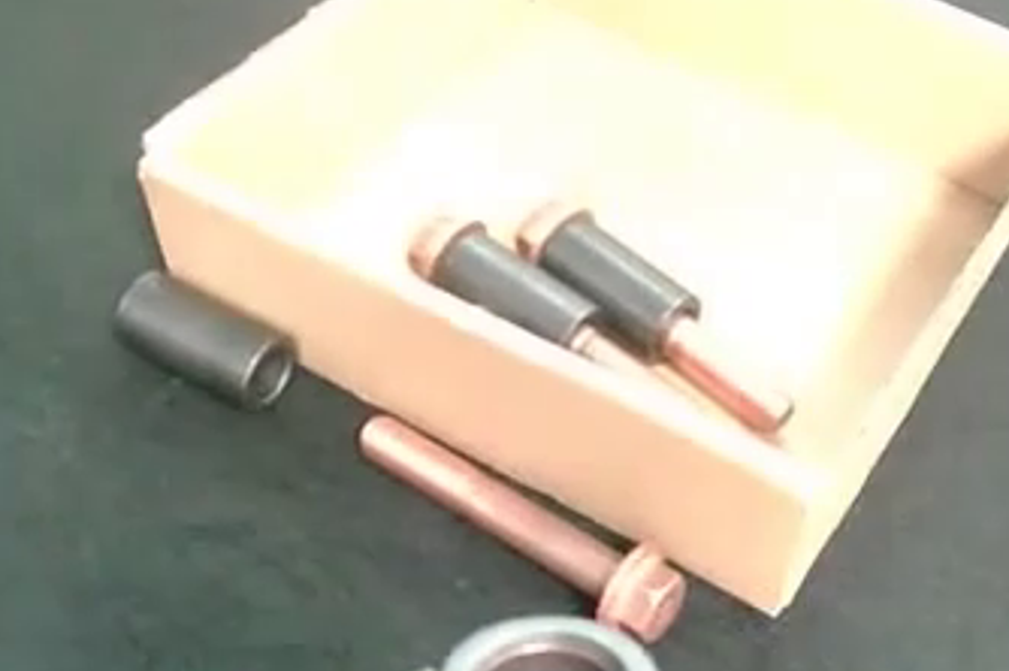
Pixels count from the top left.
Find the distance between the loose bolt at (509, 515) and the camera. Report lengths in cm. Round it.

27 cm

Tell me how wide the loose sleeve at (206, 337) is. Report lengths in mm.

17 mm

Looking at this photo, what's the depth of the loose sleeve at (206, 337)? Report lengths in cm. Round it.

28 cm

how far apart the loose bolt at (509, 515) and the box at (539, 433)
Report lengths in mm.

18 mm

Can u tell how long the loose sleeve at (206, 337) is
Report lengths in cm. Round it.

4 cm

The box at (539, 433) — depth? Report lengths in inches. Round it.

11 in

